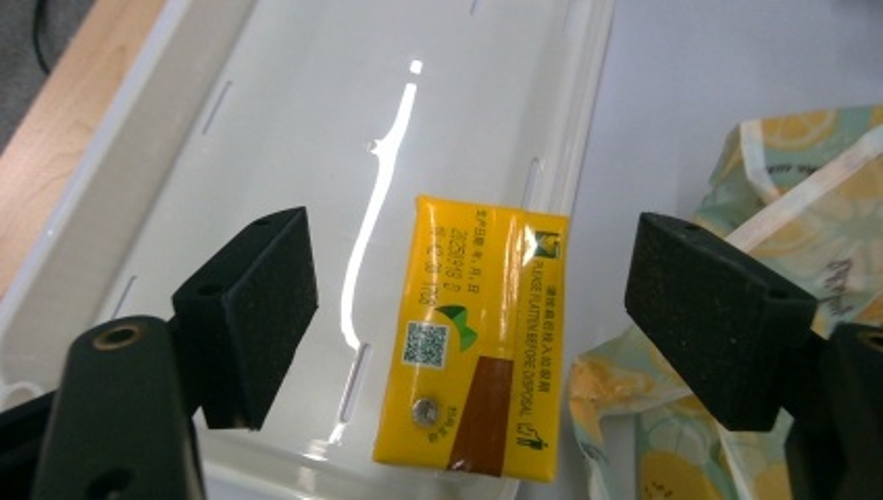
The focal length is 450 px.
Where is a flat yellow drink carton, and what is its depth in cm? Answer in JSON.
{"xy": [473, 353], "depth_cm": 10.2}
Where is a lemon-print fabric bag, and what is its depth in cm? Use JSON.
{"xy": [792, 157], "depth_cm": 15.6}
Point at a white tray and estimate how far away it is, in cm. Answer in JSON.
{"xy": [313, 126], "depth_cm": 24.3}
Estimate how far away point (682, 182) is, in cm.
23.7
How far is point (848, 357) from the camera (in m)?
0.063
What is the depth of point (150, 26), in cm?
28.8
